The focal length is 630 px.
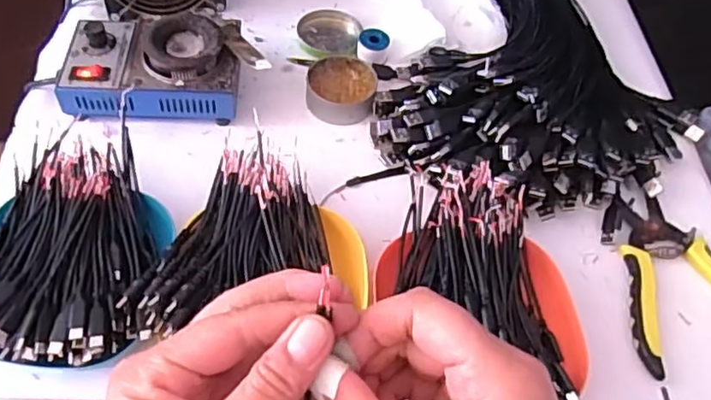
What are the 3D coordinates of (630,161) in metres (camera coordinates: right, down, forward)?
(0.222, -0.031, 0.525)

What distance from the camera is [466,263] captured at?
44.0 cm

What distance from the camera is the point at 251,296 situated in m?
0.27

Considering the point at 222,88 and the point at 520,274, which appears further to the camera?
the point at 222,88

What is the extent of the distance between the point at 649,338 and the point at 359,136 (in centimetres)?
27.3

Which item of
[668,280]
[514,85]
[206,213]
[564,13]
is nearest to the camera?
[206,213]

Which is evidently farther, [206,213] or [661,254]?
[661,254]

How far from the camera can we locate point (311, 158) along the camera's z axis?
1.770 ft

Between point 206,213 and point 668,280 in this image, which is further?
point 668,280

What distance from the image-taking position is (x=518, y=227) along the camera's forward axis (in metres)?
0.47

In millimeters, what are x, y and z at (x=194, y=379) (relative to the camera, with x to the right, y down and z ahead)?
(-60, 66, 233)

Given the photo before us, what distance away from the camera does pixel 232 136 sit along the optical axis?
19.26 inches

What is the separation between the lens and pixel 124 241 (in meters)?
0.44

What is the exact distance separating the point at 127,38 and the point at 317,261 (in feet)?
0.91

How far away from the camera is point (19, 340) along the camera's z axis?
0.39 metres

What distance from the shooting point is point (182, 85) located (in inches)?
20.39

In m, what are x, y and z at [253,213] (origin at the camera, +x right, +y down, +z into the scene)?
(-0.073, 0.009, 0.448)

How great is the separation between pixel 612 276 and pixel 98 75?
0.44m

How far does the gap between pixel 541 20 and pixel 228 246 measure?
384mm

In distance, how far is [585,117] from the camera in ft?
1.78

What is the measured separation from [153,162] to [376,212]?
18.8 centimetres

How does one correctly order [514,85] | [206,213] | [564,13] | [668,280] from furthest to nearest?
[564,13] → [514,85] → [668,280] → [206,213]

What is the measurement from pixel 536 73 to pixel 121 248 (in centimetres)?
38.4
